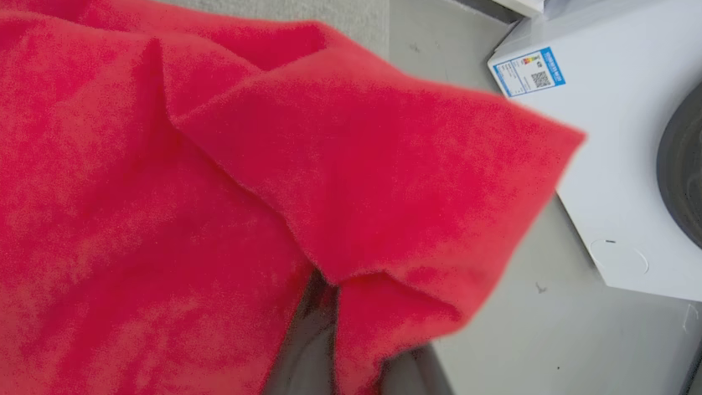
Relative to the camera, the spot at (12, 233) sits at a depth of 11.3 cm.
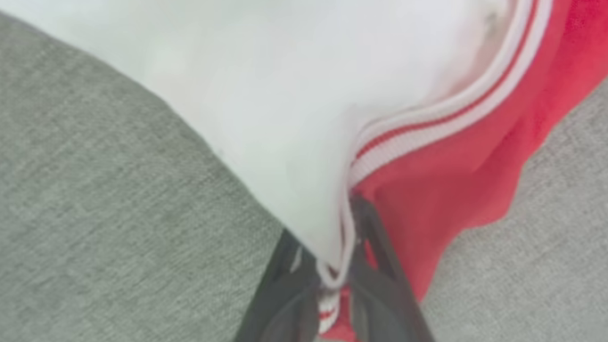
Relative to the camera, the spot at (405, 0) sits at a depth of 10.1 cm.
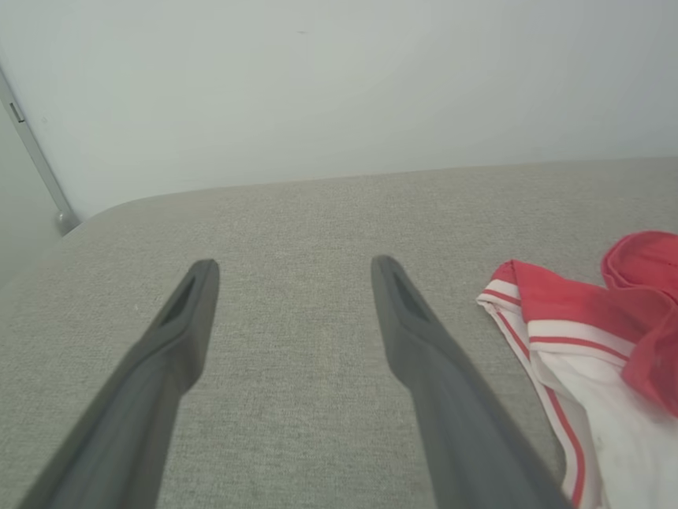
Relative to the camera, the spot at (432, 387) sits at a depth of 7.2 cm.
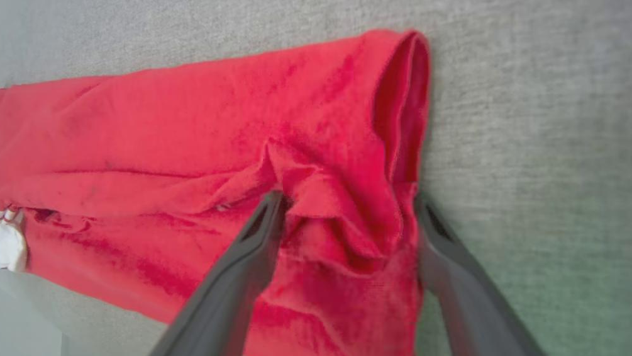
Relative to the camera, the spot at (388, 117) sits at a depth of 9.4 cm.
